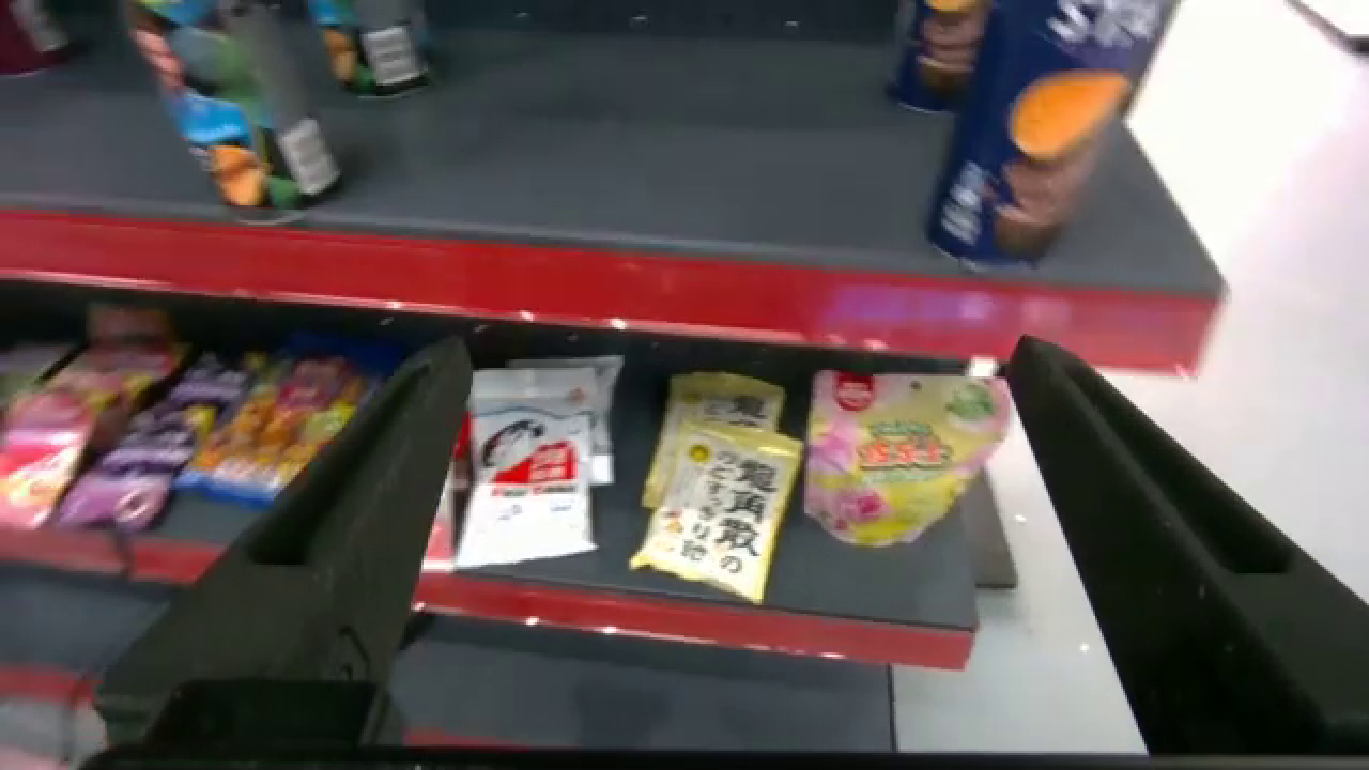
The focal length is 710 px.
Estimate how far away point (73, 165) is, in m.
0.432
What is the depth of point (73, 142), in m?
0.455
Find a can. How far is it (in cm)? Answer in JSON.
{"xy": [1066, 50], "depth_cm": 27.6}
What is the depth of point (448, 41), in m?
0.574
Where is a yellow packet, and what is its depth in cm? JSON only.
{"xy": [734, 463], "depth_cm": 76.4}
